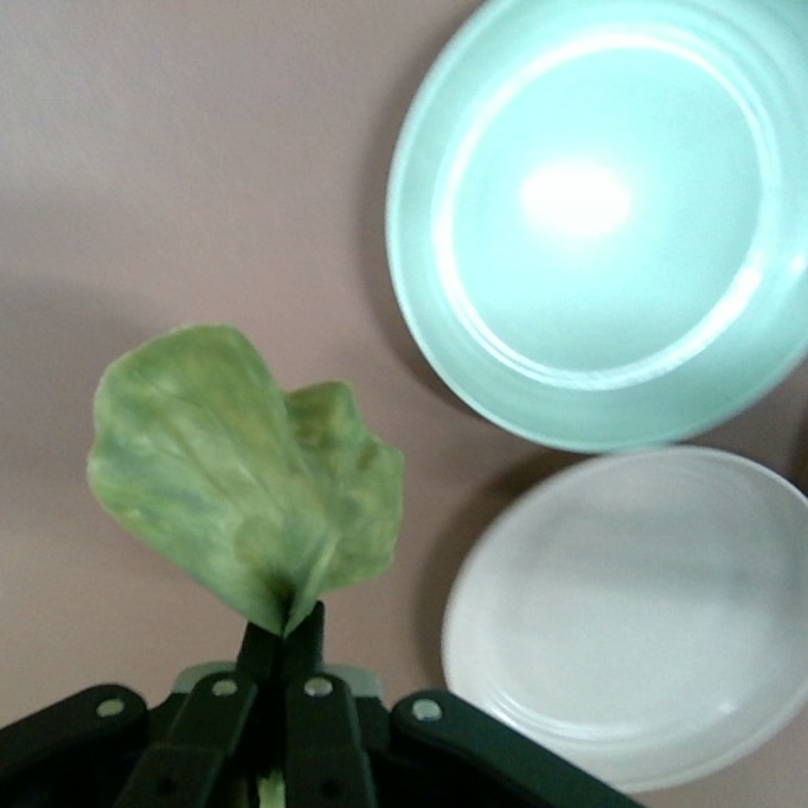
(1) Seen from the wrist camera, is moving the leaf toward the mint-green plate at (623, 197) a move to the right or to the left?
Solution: right
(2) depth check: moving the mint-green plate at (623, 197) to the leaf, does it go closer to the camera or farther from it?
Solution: closer
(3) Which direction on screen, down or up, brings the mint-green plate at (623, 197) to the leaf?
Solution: down
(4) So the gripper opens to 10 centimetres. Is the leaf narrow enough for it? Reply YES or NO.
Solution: YES
